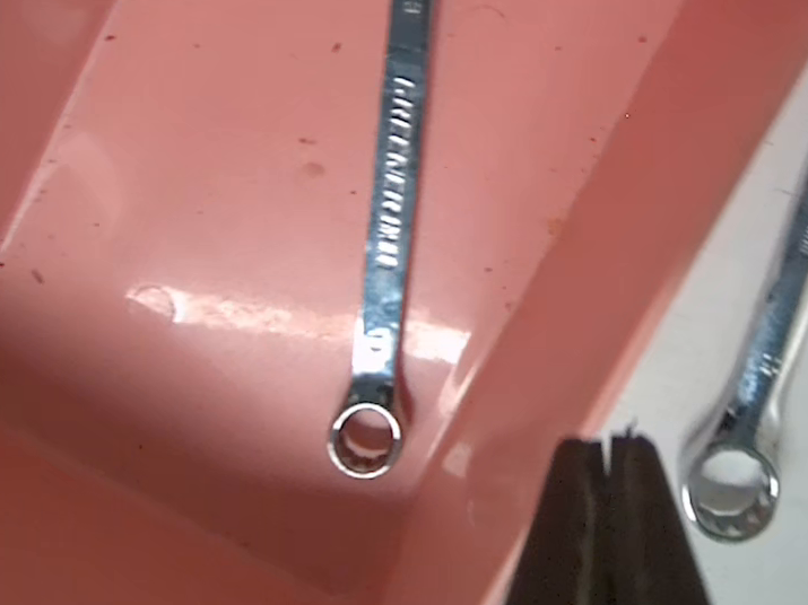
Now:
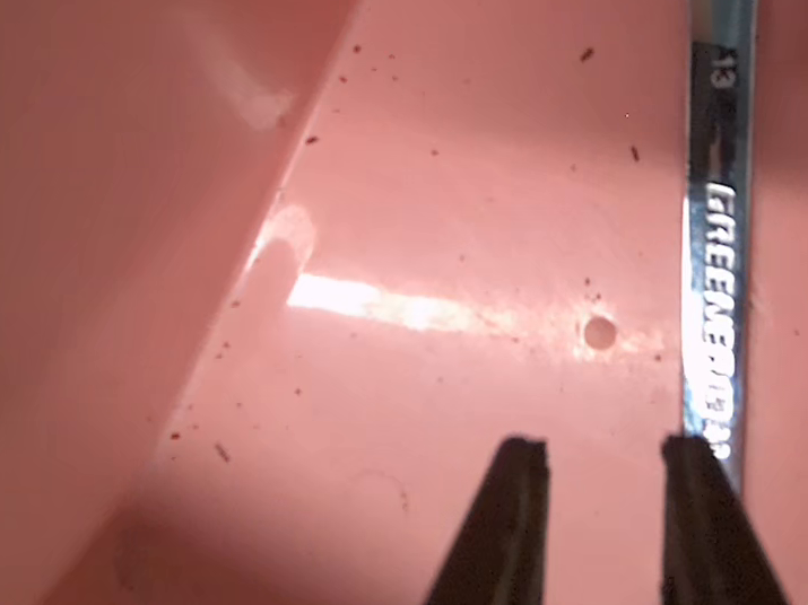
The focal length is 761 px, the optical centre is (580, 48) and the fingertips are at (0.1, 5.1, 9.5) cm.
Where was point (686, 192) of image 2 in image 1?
[382, 83]
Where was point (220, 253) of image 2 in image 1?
[36, 126]
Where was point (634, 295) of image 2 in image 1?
[337, 148]
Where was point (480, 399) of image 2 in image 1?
[229, 226]
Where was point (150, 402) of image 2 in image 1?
out of view
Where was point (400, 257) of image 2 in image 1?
[170, 123]
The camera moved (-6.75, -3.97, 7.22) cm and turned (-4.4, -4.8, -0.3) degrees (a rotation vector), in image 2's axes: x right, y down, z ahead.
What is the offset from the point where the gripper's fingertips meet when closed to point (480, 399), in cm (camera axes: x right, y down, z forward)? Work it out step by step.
Same point in image 1: (229, 226)
Lens distortion: small
Without the rotation = (229, 226) rotated by (4.4, 4.8, 0.3) degrees = (307, 159)
Parallax in y = 159 - 399 = -240 px
Pixels from centre = 159 - 48 = 111 px
Depth = (focal length × move down - pixels from centre × move ahead) / parallax = (761 × (-3.97) - 111 × 7.22) / (-240) = (-3021.17 - 801.42) / (-240) = -3822.59 / (-240) = 15.9 cm
Right of the camera ≈ -2.1 cm
Down from the camera ≈ 6.8 cm
From the fingertips = (right, down, depth) - fingertips = (-2.1, 6.8, 15.9) - (0.1, 5.1, 9.5) = (-2.2, 1.7, 6.4) cm
Between the fingers? no
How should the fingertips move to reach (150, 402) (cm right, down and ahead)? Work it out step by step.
Same point in image 1: out of view, so can't triangulate
Depth ≈ 14.5 cm
Right of the camera ≈ -8.2 cm
Down from the camera ≈ 6.3 cm
From the fingertips = (right, down, depth) - fingertips = (-8.2, 6.3, 14.5) - (0.1, 5.1, 9.5) = (-8.3, 1.2, 5.0) cm
Between the fingers? no
